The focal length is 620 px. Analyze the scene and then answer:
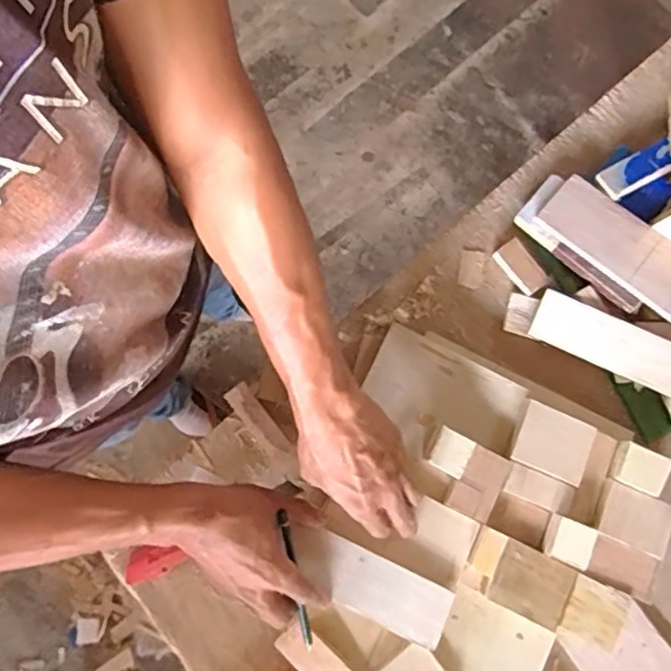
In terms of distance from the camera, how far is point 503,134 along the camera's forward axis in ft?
4.83

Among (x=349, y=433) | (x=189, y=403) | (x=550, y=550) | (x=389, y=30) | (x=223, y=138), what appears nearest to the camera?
(x=223, y=138)

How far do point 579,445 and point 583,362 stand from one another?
0.301 feet

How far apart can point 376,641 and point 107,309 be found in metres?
0.41

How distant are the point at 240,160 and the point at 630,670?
597 mm

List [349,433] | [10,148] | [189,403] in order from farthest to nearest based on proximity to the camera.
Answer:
[189,403]
[349,433]
[10,148]

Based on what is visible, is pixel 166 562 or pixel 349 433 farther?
pixel 166 562

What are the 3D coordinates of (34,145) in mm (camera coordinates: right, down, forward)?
(-115, -73, 229)

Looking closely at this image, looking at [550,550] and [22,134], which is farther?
[550,550]

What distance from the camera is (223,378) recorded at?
1.43 meters

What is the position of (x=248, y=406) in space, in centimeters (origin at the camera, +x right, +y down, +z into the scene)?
(-8.9, 7.1, 63.5)

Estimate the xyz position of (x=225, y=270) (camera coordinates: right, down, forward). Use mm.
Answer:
(-77, -46, 424)

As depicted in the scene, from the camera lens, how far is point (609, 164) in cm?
66.0

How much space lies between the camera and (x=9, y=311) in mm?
305

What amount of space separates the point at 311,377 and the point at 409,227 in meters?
1.04

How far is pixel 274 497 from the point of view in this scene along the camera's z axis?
0.54m

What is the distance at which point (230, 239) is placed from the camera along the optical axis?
0.40m

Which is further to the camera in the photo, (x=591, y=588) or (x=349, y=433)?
(x=591, y=588)

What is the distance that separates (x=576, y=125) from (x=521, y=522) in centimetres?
43.1

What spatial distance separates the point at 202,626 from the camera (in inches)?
24.56

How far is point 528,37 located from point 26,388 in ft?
5.08

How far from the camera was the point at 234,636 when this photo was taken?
621 mm

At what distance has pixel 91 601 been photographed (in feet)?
4.37
